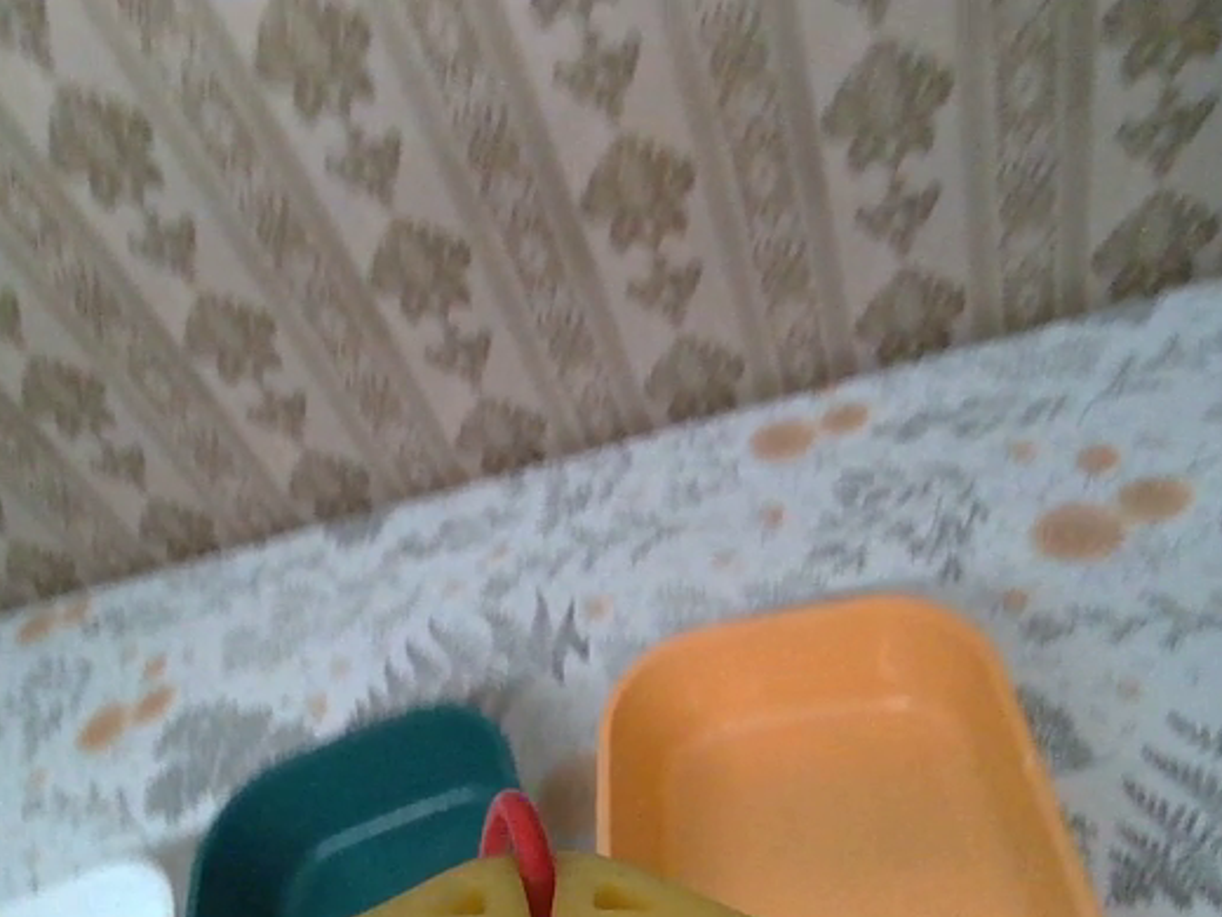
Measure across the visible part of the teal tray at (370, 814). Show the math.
Actual span: about 16.5 cm
Opposite edges: (187, 907), (507, 742)
Span in the image = sqrt((507 - 187)^2 + (907 - 742)^2) = 360 px
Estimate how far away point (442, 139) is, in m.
0.518
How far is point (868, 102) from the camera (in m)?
0.495
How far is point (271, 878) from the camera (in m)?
0.469
